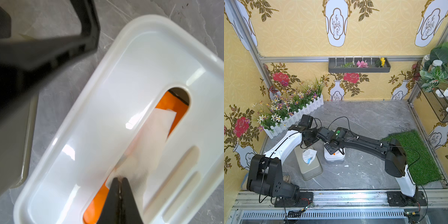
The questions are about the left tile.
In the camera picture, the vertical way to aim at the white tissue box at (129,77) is up.
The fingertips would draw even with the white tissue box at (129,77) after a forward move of 4 centimetres.
